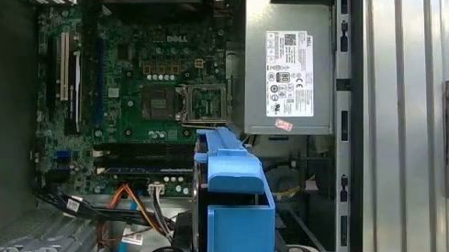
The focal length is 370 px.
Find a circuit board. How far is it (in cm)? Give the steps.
Position in the image: (135, 85)
Edge pixels: (37, 97), (227, 102)
Size in pixels = sqrt((227 - 37)**2 + (102 - 97)**2) = 190 px
True size ~ 24.5 cm
Depth = focal length * true size / size in pixels = 370 * 24.5 / 190 = 47.7 cm
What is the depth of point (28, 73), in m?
0.443
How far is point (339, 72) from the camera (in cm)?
32.0
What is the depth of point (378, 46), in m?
0.491
